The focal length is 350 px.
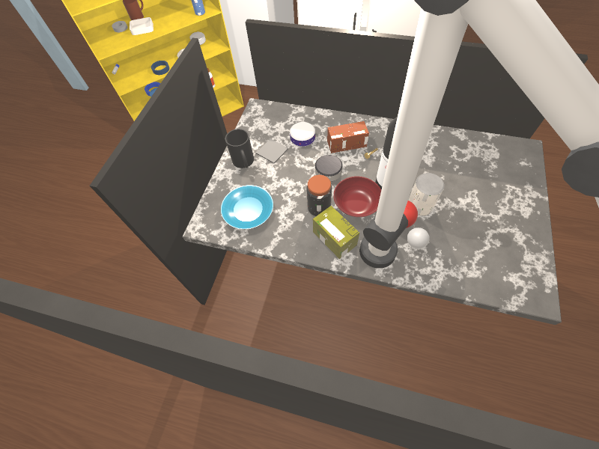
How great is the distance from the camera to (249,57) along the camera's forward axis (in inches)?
88.74

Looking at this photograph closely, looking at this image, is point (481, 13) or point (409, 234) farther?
point (409, 234)

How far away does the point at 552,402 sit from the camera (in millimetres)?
1386

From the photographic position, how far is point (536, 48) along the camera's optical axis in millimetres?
365

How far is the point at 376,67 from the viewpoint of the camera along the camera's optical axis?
1.16 meters

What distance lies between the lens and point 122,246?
6.033ft

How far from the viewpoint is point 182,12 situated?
1.82 metres

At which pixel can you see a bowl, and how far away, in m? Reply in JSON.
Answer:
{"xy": [357, 196], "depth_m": 1.040}

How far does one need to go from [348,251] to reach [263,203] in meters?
0.29

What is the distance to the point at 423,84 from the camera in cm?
46.4

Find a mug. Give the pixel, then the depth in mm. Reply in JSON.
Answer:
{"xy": [239, 150], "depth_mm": 1048}

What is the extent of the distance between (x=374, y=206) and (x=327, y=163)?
19.9 cm

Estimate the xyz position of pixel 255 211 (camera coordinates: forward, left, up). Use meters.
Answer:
(1.030, 0.130, 0.039)

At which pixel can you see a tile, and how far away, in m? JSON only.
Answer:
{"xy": [272, 150], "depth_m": 1.147}

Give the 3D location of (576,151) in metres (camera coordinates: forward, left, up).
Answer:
(0.408, -0.326, 0.086)

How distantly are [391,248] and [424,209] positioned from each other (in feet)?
0.52

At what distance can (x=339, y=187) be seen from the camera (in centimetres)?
103.0

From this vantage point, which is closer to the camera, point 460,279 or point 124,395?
point 460,279

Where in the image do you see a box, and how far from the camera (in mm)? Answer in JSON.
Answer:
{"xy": [347, 137], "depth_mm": 1086}

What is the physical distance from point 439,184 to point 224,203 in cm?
60.4

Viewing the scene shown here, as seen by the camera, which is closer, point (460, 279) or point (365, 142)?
point (460, 279)
